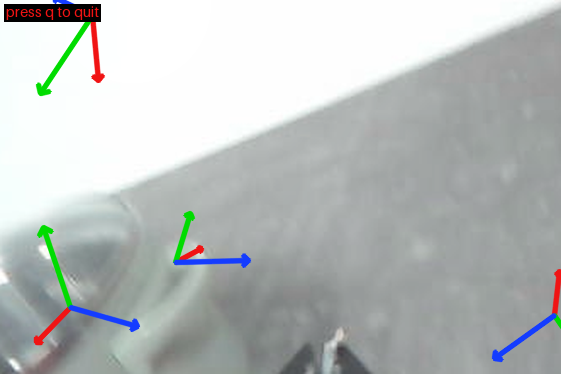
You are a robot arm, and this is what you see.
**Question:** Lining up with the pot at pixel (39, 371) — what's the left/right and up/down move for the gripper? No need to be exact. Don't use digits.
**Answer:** Left by twelve centimetres; down by eleven centimetres

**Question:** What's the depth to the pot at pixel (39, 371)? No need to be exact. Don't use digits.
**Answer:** Thirty-two centimetres

